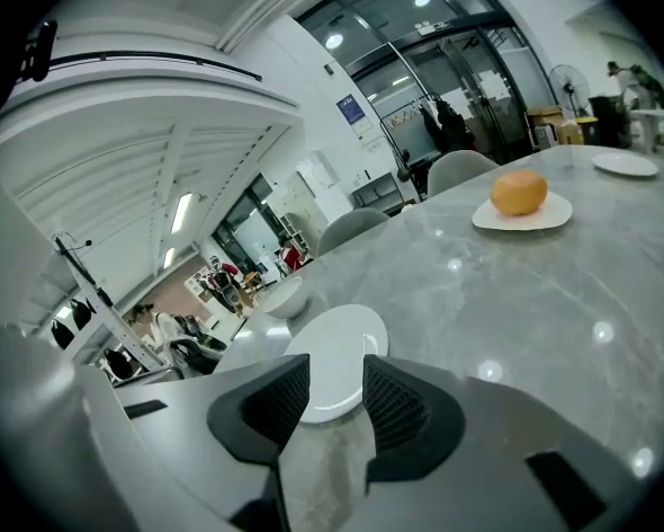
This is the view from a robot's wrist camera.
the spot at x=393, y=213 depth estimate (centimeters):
274
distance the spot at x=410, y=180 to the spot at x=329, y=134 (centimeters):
157
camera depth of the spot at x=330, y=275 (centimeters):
40
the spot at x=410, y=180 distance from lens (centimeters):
249
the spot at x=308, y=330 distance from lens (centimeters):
24
